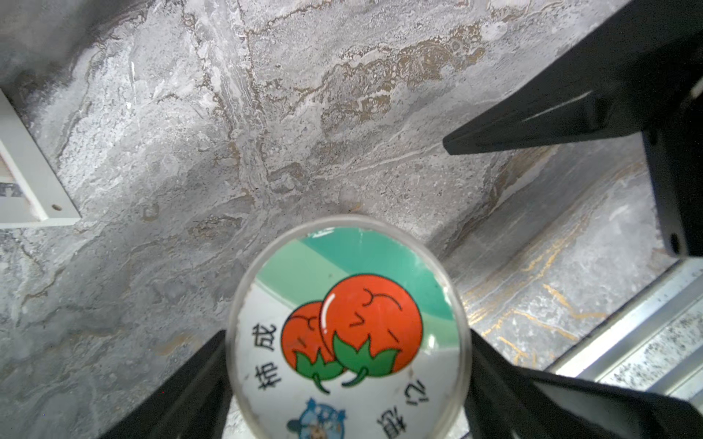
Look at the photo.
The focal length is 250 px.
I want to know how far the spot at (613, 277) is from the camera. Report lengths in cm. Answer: It's roughly 15.4 cm from the lens.
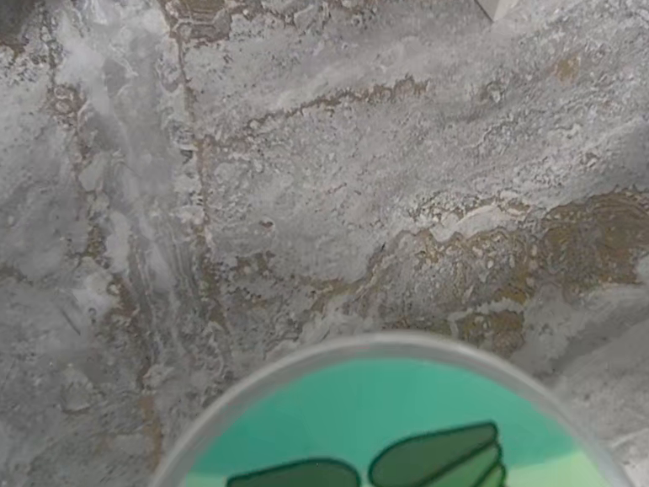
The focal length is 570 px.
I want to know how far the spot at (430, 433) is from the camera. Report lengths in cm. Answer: It's roughly 8.0 cm from the lens.
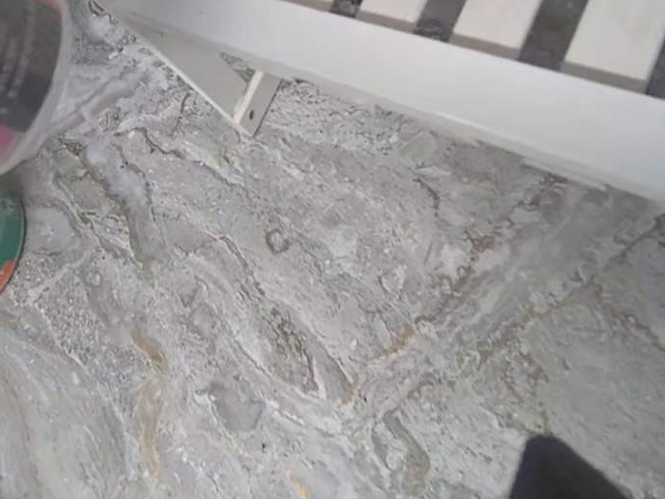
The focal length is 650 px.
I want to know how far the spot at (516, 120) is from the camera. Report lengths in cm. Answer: It's roughly 17.7 cm from the lens.
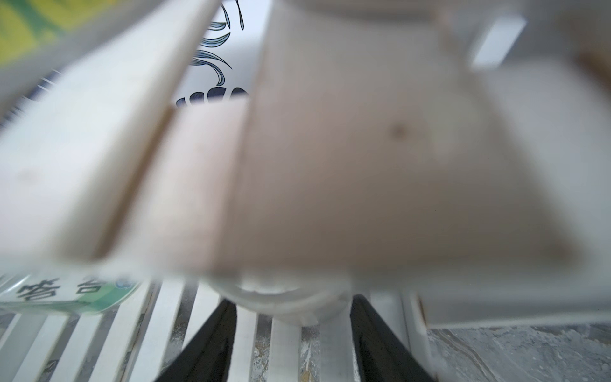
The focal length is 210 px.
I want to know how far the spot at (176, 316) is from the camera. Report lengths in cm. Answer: It's roughly 15.6 cm from the lens.
